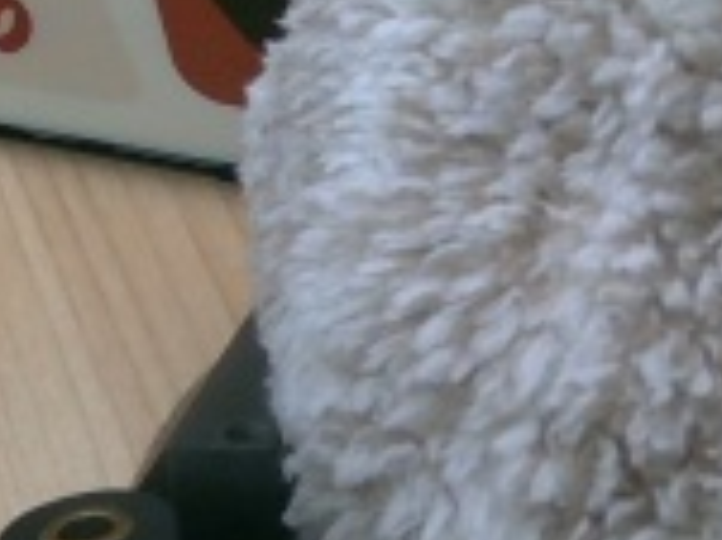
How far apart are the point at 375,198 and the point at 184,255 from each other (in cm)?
8.3

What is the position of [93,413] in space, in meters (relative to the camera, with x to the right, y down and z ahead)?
(-0.036, 0.020, 0.148)

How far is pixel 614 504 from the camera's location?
6.6cm

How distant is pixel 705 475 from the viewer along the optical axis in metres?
0.065

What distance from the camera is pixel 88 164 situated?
0.165m

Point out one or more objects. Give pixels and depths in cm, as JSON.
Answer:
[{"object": "fluffy cloth", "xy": [662, 270], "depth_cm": 6.7}]

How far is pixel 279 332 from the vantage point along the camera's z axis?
78 mm

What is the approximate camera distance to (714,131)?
0.220 ft

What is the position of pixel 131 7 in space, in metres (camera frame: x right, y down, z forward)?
(-0.026, -0.031, 0.128)

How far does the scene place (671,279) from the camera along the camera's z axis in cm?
6.7

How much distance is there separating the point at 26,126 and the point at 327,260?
0.318 feet

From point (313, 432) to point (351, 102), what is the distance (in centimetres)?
2.4

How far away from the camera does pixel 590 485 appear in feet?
0.219

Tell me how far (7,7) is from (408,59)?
8.1 cm

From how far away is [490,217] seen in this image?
7.1 centimetres
